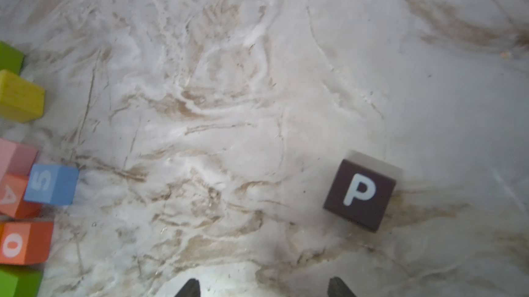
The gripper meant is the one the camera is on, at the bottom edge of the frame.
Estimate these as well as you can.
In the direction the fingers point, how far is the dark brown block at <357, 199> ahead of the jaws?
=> 3.3 centimeters.
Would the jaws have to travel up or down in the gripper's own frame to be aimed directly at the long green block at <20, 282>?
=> Move down.
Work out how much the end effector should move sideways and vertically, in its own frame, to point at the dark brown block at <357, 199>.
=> It's 5.0 centimeters to the right and 2.5 centimeters up in the gripper's frame.
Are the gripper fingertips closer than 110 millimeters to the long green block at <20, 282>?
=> No.
